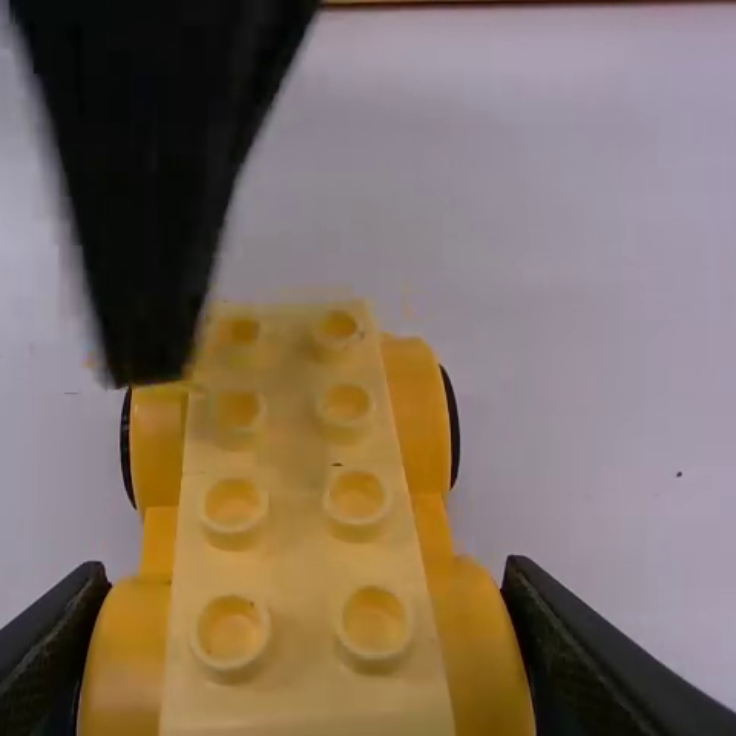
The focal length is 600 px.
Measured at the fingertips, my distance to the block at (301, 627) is 2.6 cm.
